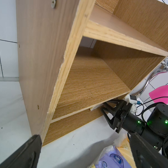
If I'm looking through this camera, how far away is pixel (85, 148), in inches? 12.4
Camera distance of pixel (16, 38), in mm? 304
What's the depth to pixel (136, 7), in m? 0.310
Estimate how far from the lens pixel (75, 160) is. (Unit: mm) 283
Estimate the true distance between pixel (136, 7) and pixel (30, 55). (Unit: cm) 35.2
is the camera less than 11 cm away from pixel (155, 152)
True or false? True
